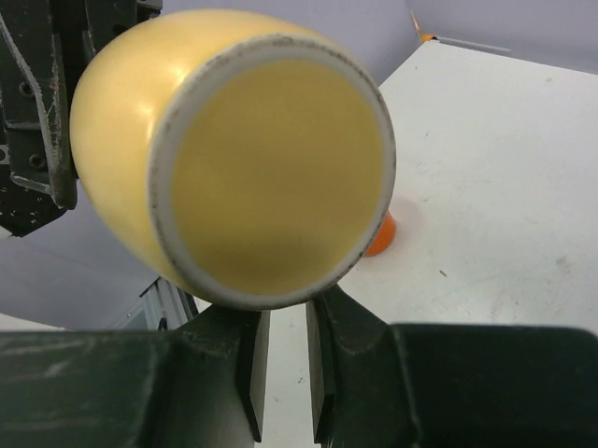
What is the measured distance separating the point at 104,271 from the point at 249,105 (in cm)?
78.2

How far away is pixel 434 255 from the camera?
49.1 cm

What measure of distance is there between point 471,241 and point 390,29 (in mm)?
507

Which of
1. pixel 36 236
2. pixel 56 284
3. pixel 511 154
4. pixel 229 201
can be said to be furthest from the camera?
pixel 56 284

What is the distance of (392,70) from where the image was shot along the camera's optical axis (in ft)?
2.634

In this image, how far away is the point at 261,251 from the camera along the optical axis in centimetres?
8.1

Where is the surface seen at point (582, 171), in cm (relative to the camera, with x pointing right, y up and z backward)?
(34.8, 6.3, -44.4)

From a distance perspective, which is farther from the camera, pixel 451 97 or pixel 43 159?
pixel 451 97

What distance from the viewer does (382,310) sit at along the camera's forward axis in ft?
1.605

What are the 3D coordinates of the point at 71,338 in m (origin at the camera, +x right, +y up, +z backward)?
(-0.020, -0.010, -0.033)

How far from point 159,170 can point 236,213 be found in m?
0.017

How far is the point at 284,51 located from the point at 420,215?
0.501 m

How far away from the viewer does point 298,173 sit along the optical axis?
3.12 inches

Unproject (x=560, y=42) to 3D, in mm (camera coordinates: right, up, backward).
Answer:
(388, 266, -536)

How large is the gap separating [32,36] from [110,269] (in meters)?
0.698

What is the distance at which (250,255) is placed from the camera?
0.263ft

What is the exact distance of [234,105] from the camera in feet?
0.226

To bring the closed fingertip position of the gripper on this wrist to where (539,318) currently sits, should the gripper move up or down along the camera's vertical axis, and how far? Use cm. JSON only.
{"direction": "down", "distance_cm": 8.3}

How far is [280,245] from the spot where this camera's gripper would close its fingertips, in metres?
0.068

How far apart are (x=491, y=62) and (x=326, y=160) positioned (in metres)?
0.682

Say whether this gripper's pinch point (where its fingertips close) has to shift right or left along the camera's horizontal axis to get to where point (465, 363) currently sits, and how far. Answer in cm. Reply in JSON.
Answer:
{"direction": "right", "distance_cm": 1.8}

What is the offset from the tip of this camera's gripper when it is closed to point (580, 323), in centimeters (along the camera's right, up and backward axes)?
(28.8, -8.3, -21.6)

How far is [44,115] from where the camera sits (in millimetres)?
116

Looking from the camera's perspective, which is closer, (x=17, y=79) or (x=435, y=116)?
(x=17, y=79)

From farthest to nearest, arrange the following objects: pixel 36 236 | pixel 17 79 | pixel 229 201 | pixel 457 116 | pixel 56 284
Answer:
pixel 56 284, pixel 36 236, pixel 457 116, pixel 17 79, pixel 229 201

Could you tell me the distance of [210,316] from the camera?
0.287 ft

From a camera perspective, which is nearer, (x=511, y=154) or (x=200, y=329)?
(x=200, y=329)
